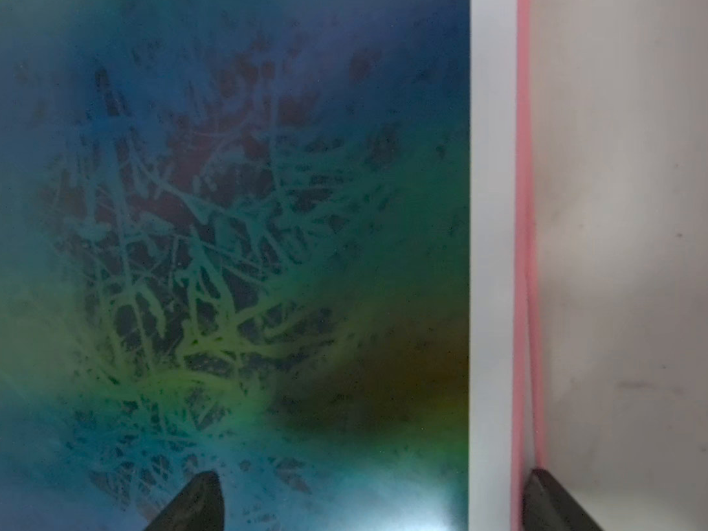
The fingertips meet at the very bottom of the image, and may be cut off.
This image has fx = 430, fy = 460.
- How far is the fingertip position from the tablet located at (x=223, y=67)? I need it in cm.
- about 10.1 centimeters
